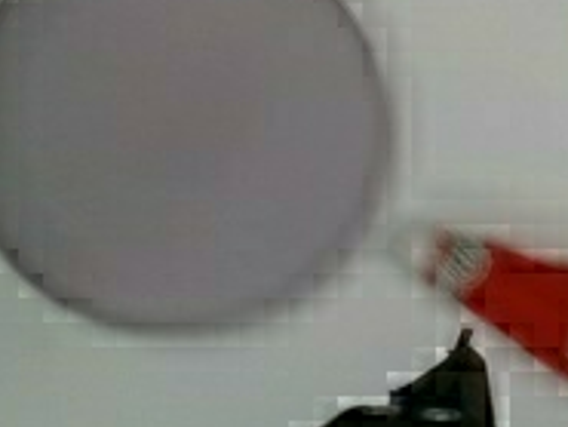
The spot at pixel (x=16, y=115) and the spot at pixel (x=474, y=191): distance? No need to be exact. Use a full sentence. Answer: Taking depth into account, the spot at pixel (x=16, y=115) and the spot at pixel (x=474, y=191) are 25 cm apart.
Estimate the camera's range to the spot at pixel (x=29, y=115). No need to be exact. Use a full sentence. Answer: Looking through the camera, the spot at pixel (x=29, y=115) is about 53 cm away.
Does the spot at pixel (x=480, y=410) or the spot at pixel (x=16, y=115) sit farther from the camera? Use a full sentence. Answer: Of the two, the spot at pixel (x=480, y=410) and the spot at pixel (x=16, y=115), the farther is the spot at pixel (x=16, y=115).
how far the spot at pixel (x=29, y=115) from the spot at pixel (x=369, y=176)
No need to be exact. Use a full sentence. Answer: A string stretched from the spot at pixel (x=29, y=115) to the spot at pixel (x=369, y=176) would measure 18 cm.
Along the viewing direction, how far away is the spot at pixel (x=474, y=191)? No need to be exact. Use a full sentence. Answer: Seen from the camera, the spot at pixel (x=474, y=191) lies at a depth of 53 cm.
The spot at pixel (x=486, y=207) is how far from the camera? No need to be exact. Use a full sentence. Answer: The z-distance from the camera to the spot at pixel (x=486, y=207) is 53 cm.
Determine whether the spot at pixel (x=333, y=50) is positioned at a distance of less than 70 cm from the camera. Yes or no? Answer: yes
